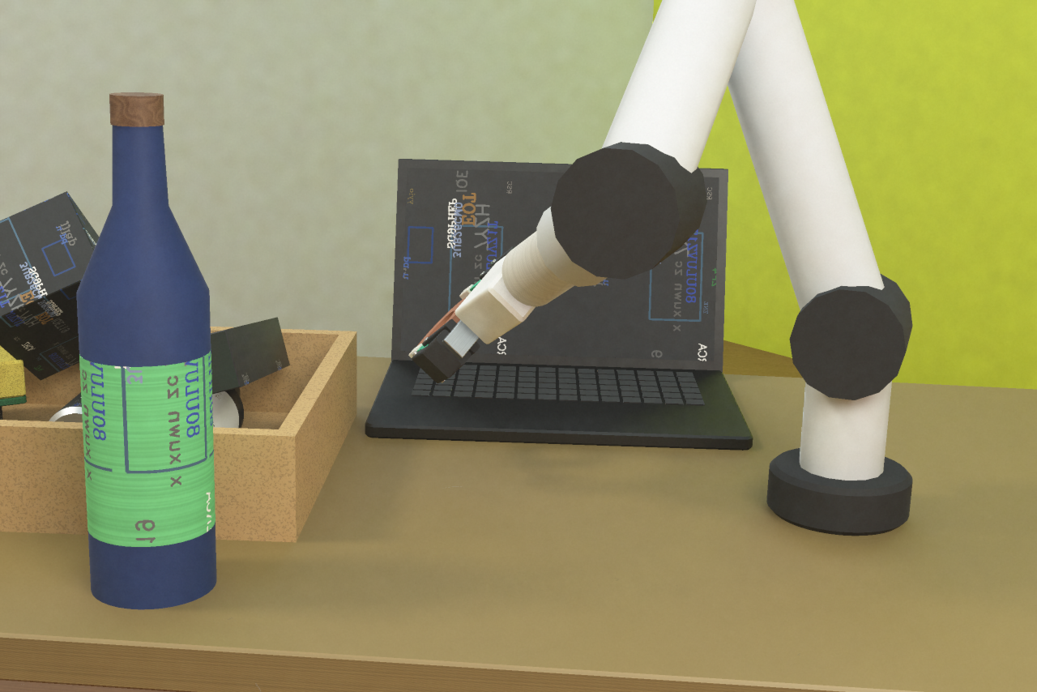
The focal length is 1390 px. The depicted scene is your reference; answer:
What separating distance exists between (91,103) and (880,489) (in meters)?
2.965

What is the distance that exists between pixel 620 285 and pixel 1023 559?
52.7 cm

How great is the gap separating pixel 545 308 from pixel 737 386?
202mm

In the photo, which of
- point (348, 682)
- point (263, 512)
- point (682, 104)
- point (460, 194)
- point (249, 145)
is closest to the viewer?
point (348, 682)

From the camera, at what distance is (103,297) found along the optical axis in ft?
2.594

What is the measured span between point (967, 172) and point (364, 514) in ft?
10.842

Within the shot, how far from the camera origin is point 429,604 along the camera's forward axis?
2.795 feet

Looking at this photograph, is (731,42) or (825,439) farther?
(825,439)

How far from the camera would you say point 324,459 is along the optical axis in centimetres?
105.4

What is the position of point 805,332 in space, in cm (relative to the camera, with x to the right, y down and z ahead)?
(19.8, -0.9, 96.3)

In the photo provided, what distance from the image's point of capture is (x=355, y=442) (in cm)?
115.3

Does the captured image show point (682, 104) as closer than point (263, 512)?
Yes

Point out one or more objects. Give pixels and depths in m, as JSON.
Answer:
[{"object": "bottle", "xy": [146, 384], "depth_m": 0.800}, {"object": "box", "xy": [43, 283], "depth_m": 1.033}]

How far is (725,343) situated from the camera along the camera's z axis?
15.339ft

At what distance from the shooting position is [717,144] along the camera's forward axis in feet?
15.158

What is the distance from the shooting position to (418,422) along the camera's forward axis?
1172 millimetres

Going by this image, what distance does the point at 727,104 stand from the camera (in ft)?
14.979

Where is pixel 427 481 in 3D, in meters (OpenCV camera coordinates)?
(-0.070, 0.104, 1.066)
